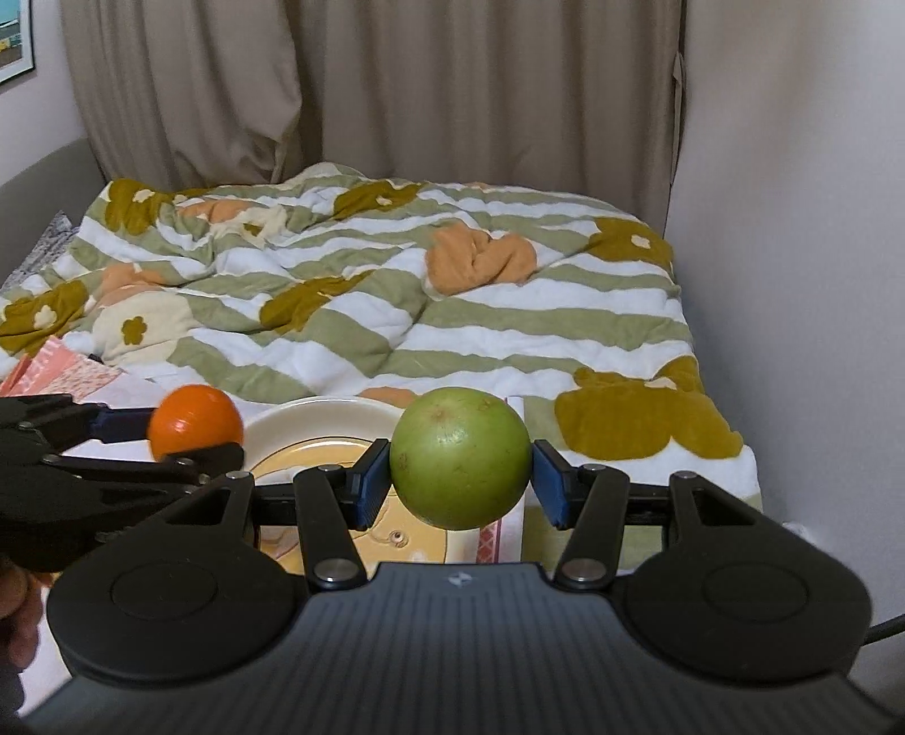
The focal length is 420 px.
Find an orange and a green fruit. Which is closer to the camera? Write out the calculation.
Orange: at (196, 417), depth ≈ 18.1 cm
Green fruit: at (460, 450), depth ≈ 11.4 cm
Compare the depths: 11.4 < 18.1
Closer: green fruit
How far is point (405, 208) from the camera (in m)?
1.01
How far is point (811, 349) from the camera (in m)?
0.48
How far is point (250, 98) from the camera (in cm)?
100.3
